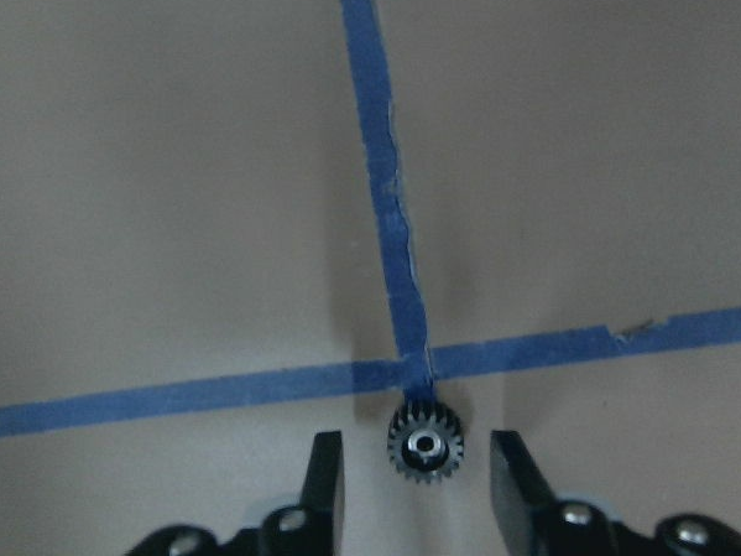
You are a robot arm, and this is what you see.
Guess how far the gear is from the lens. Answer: 16.5 cm from the camera.
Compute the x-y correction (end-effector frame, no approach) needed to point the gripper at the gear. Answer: Shift 0.3 cm right and 0.7 cm up.
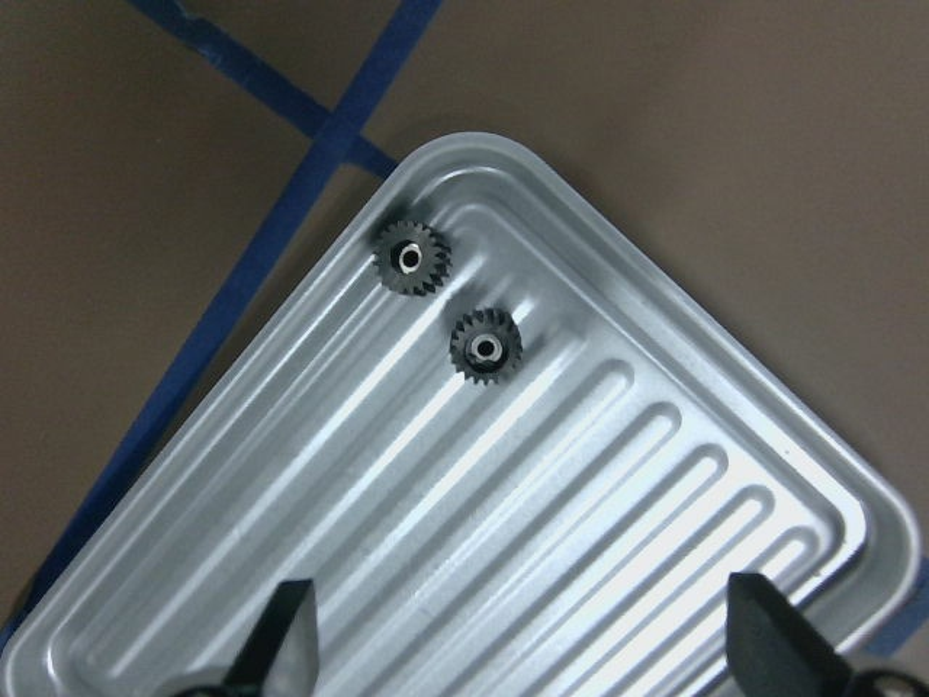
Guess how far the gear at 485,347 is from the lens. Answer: 20.4 cm from the camera.
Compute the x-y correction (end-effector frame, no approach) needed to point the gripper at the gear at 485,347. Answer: Shift 0.7 cm left and 5.3 cm up.
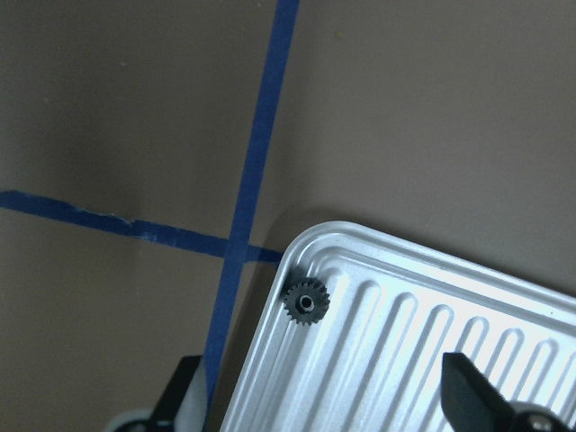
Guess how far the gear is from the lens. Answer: 20.7 cm from the camera.
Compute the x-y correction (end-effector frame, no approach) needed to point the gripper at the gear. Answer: Shift 0.3 cm left and 1.0 cm up.
